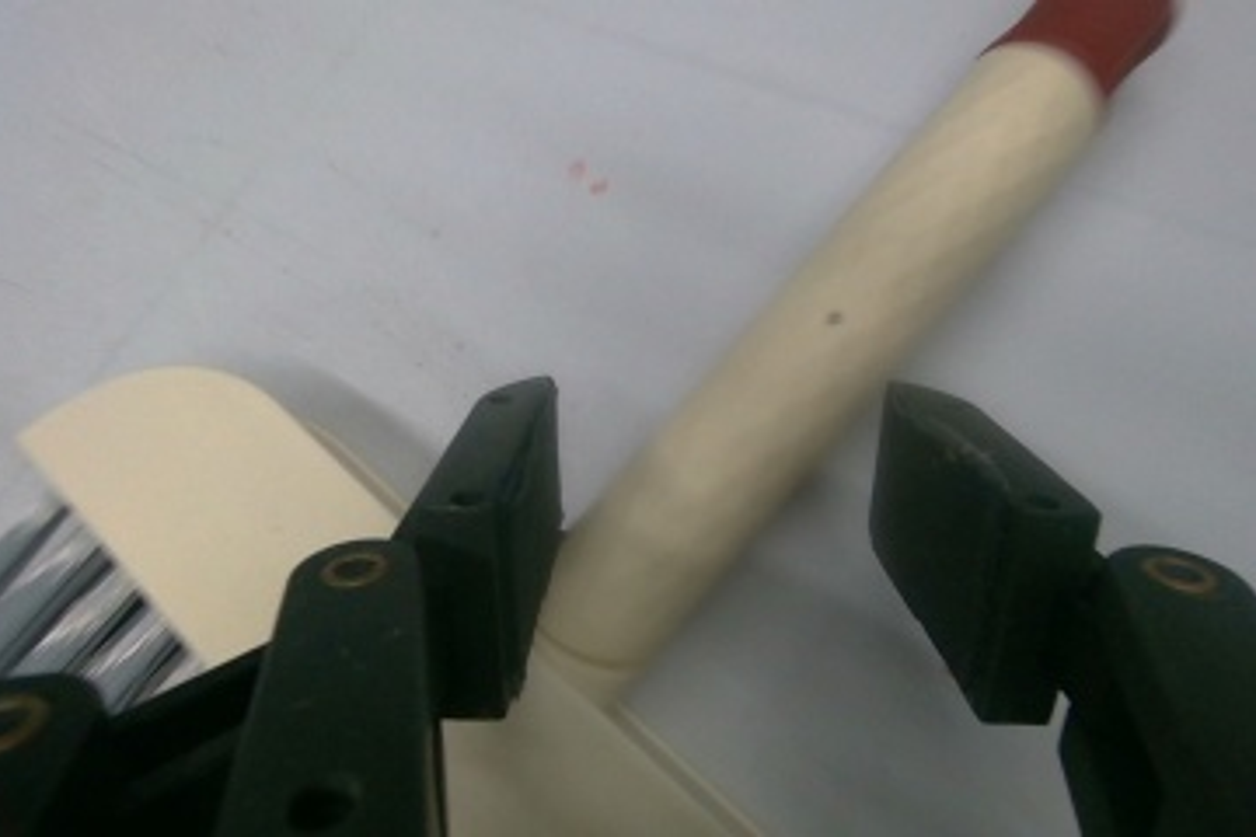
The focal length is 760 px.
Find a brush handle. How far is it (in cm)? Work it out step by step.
Pixel: (671, 521)
Edge pixels: (794, 276), (898, 365)
Span in pixels = sqrt((898 - 794)**2 + (365 - 276)**2) = 137 px
Physical span ~ 2.2 cm
Distance = focal length * physical span / span in pixels = 760 * 2.2 / 137 = 12.2 cm
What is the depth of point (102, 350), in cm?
14.1
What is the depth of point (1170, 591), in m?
0.065
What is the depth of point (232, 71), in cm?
16.2
